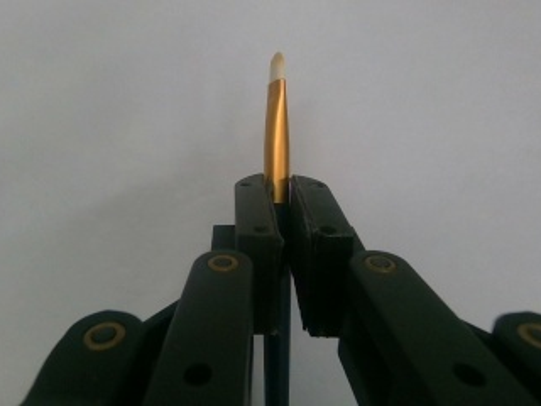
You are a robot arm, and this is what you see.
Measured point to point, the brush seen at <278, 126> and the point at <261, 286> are 0.061 m apart.
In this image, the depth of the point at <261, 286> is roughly 0.082 m.
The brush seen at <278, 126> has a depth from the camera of 0.123 m.
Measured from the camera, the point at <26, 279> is 0.117 m away.
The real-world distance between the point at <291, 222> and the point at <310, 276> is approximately 0.022 m.
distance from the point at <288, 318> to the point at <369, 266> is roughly 0.032 m
